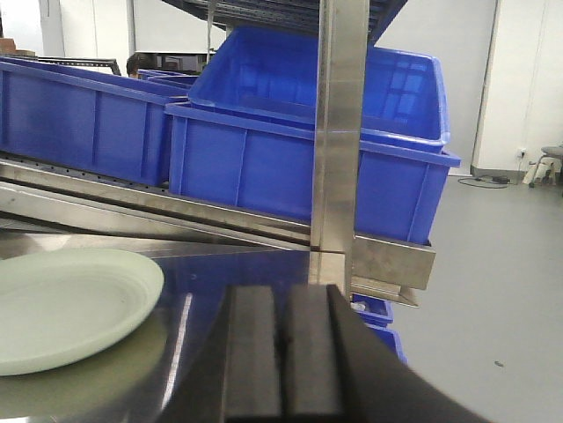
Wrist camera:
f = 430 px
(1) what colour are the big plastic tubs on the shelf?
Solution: bright blue
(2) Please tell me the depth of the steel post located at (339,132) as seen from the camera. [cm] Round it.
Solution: 59
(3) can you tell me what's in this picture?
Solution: a dark blurry gripper is over a shiny surface with a pale round plate on the left, and behind it there are big blue plastic tubs on a metal shelf with an upright post.
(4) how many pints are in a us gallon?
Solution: there are 8 pints in a us gallon.
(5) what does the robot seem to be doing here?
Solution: it's hard to tell for sure, but the gripper seems to be hovering near a plate on a shiny counter, maybe to pick it up or place something.
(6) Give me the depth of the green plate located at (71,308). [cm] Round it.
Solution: 45
